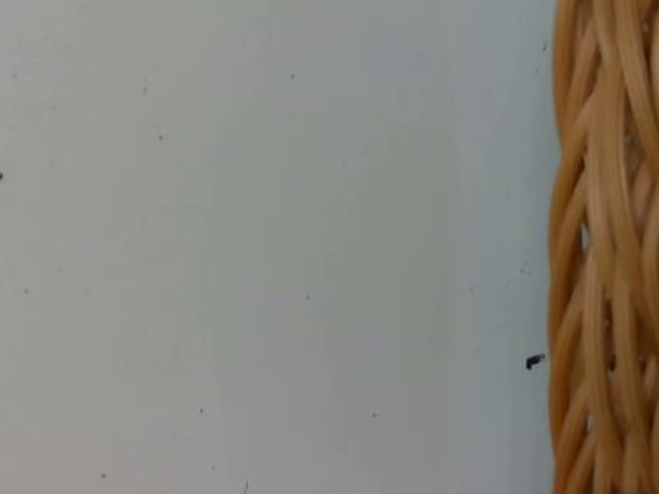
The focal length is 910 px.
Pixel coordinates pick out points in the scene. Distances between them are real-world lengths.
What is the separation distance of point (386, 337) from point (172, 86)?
0.272 feet

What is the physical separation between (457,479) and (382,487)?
22 millimetres

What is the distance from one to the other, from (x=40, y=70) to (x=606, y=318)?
12.8 cm

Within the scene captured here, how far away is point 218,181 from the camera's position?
220 millimetres

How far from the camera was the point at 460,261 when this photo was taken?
0.798 feet

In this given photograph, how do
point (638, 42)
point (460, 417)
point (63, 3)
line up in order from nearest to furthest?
point (638, 42) < point (63, 3) < point (460, 417)

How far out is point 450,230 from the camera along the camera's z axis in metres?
0.24

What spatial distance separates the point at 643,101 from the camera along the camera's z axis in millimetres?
135

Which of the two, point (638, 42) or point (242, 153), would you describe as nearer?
point (638, 42)

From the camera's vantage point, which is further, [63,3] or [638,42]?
[63,3]

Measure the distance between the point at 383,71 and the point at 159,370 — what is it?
0.10 metres

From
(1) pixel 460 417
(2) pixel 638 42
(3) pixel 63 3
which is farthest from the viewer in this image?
(1) pixel 460 417

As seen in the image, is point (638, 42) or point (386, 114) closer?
point (638, 42)

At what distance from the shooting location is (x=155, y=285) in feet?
0.69

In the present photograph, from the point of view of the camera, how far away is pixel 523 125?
0.24 meters

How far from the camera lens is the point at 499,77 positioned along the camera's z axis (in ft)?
0.80

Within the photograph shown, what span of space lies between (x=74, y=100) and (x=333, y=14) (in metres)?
0.07

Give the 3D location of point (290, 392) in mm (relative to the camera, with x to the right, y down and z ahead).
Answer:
(-10, 37, 228)

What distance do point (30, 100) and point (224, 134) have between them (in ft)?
0.15

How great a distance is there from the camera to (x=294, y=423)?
229mm

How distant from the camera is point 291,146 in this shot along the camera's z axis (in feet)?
0.76

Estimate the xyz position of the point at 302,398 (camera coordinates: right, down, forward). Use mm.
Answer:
(-7, 39, 230)

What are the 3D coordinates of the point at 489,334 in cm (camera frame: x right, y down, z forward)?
(4.3, 2.4, 24.4)
